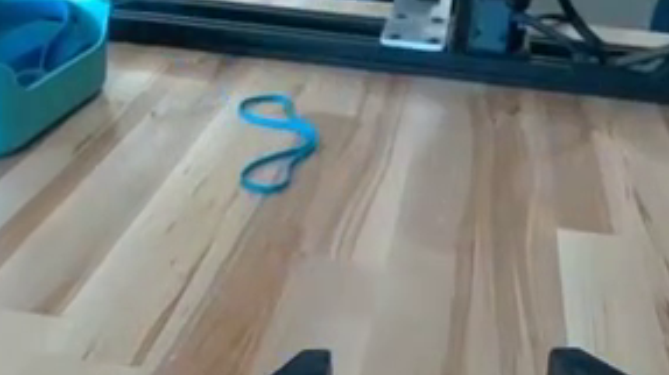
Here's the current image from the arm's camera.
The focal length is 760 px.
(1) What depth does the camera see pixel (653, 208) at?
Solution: Around 17.0 inches
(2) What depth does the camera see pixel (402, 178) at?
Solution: Around 17.8 inches
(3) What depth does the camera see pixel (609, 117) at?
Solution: Around 21.4 inches
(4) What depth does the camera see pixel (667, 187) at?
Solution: Around 17.9 inches
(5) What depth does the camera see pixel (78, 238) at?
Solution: Around 15.2 inches
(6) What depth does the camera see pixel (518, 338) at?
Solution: Around 12.9 inches
